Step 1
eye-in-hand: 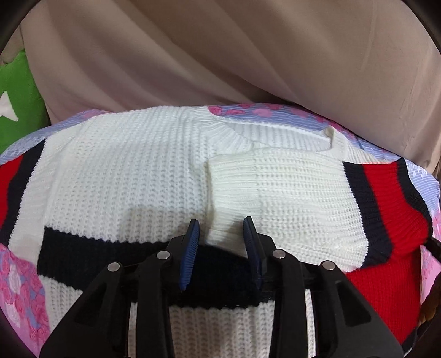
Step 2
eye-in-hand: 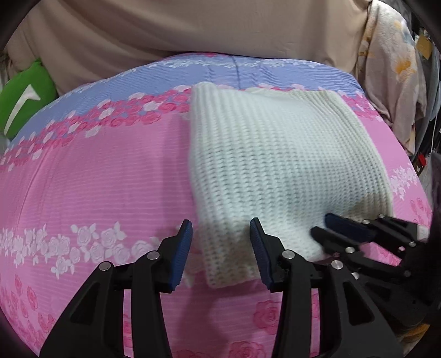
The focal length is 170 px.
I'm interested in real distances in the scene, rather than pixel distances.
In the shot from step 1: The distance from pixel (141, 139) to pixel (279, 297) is 16.8 centimetres.
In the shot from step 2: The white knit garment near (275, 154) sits 14.5 centimetres from the camera.
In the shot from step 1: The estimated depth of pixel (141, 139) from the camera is 15.4 centimetres.
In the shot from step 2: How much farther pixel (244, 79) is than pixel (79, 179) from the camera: 16.4 centimetres.
